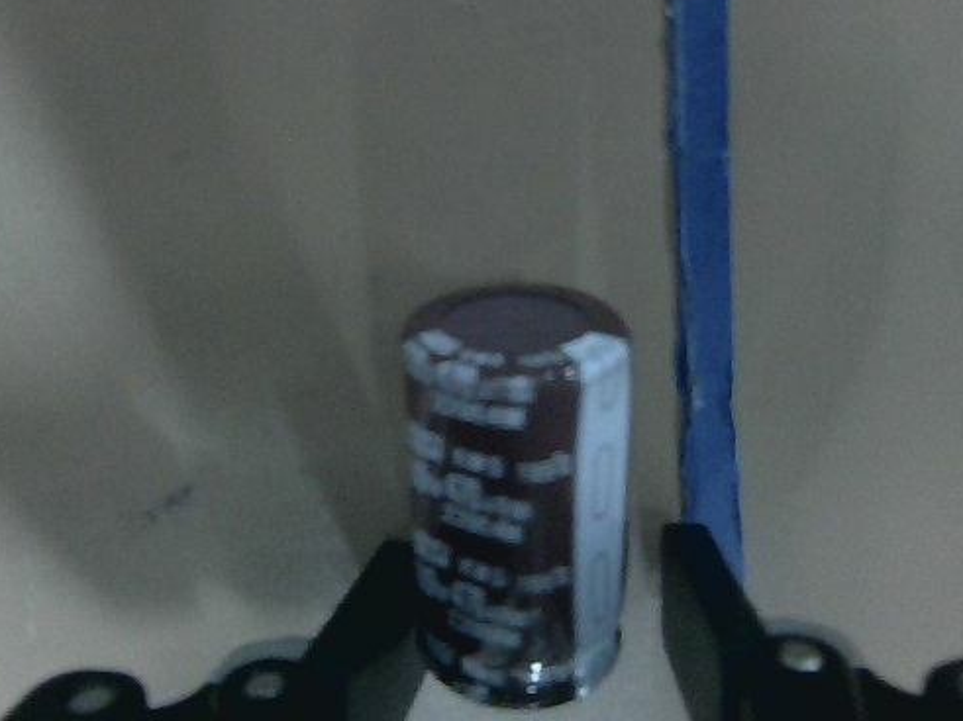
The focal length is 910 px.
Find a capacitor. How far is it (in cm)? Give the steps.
Pixel: (514, 369)
Edge pixels: (412, 501), (624, 490)
Size in the image = sqrt((624 - 412)**2 + (501 - 490)**2) = 212 px
True size ~ 2.9 cm
Depth = focal length * true size / size in the image = 910 * 2.9 / 212 = 12.4 cm
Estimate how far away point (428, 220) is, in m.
0.129
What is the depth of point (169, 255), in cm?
12.5
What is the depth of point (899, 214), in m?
0.139
